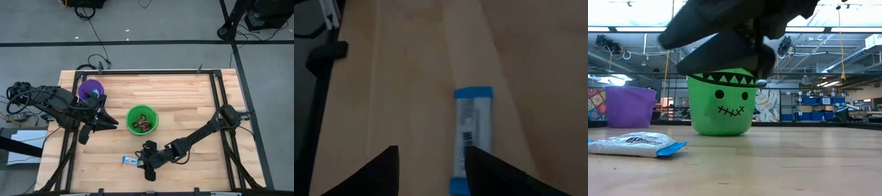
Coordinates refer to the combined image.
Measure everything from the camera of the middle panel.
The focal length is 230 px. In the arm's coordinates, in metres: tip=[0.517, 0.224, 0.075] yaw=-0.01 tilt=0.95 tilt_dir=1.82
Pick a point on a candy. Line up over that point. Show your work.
Candy: pixel (474, 135)
Spot straight below the gripper: (458, 188)
Offset right in the picture ≈ 0.017 m
Offset up in the picture ≈ 0.038 m
Picture right, in the arm's axes = (cos(yaw), sin(yaw)) = (cos(-0.01), sin(-0.01)) = (1.000, -0.010)
Picture up, in the arm's axes = (-sin(yaw), cos(yaw)) = (0.010, 1.000)
Move = offset right * picture right + offset up * picture up = 0.017 * (1.000, -0.010) + 0.038 * (0.010, 1.000) = (0.017, 0.038) m
New position = tip + move = (0.517, 0.224) + (0.017, 0.038) = (0.534, 0.262) m
Length of the move = sqrt(0.017^2 + 0.038^2) = 0.042 m
Already lined up (within 0.02 m)? 0.042 >= 0.02, so no
